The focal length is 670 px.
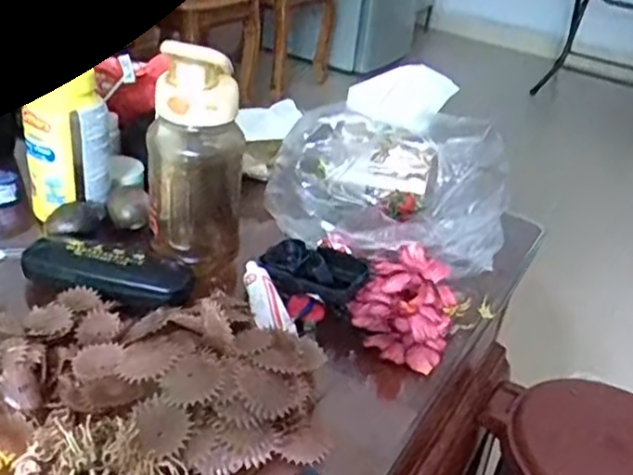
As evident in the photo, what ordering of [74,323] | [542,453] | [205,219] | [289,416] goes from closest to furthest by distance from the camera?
[289,416]
[74,323]
[205,219]
[542,453]

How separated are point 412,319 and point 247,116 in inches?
15.01

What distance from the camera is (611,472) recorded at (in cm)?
78.7

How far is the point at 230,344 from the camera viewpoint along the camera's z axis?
50.4 cm

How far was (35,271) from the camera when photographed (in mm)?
608

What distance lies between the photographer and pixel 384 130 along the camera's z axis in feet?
2.59

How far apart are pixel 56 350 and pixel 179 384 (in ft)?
0.38

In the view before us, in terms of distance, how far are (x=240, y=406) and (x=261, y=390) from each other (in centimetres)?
2.1

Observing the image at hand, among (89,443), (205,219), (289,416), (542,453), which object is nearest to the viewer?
(89,443)

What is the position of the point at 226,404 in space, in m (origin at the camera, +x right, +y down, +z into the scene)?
(-0.063, 0.117, 0.465)

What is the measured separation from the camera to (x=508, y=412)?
2.842 ft

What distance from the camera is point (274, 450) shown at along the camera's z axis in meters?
0.47

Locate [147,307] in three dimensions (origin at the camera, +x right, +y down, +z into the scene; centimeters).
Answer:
(-15.1, 6.3, 59.5)

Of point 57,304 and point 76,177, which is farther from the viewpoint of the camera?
point 76,177

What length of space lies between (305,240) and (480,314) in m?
0.19

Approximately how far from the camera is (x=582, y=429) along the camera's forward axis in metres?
0.84

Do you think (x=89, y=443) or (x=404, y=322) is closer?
(x=89, y=443)

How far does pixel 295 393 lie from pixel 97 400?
0.14 meters

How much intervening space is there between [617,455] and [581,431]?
0.155 ft

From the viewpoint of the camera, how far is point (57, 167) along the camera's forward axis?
26.57 inches

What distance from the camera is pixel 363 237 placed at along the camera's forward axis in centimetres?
65.0

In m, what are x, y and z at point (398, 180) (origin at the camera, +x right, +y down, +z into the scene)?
(0.096, -0.067, 0.780)
